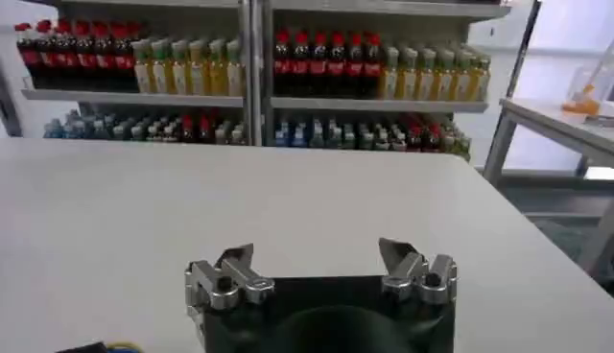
Prompt: How far into the scene is the spot at pixel 390,46, counting from the camera? In centimetres, please.
Response: 130 centimeters

Prompt: How far into the scene is the spot at pixel 201,101, counting from the camera? In centimetres, please.
Response: 126 centimeters

Prompt: How far into the scene is the spot at pixel 356,250, counting from the camera? In centimetres, please.
Response: 36 centimeters

Prompt: How far into the scene is the spot at pixel 495,80, counting from the camera? In centimetres, please.
Response: 174 centimeters

